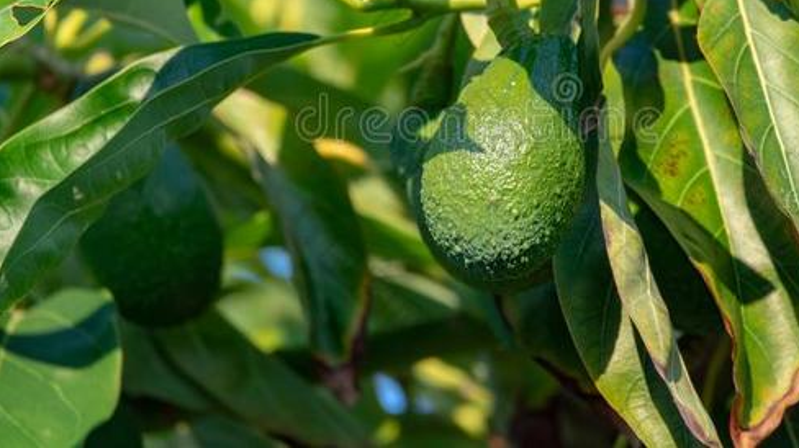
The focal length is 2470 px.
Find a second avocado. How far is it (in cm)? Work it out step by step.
Location: (505, 167)
Endpoints: (472, 282), (544, 36)
Size in the image = sqrt((544 - 472)^2 + (282 - 36)^2) = 256 px
True size ≈ 9.8 cm
Distance = focal length * true size / size in the image = 2470 * 9.8 / 256 = 94.6 cm
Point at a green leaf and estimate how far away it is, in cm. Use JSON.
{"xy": [793, 136], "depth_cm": 96.8}
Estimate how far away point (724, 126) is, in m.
1.051
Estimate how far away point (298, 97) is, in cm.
131.7
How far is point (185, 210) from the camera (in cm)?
124.7
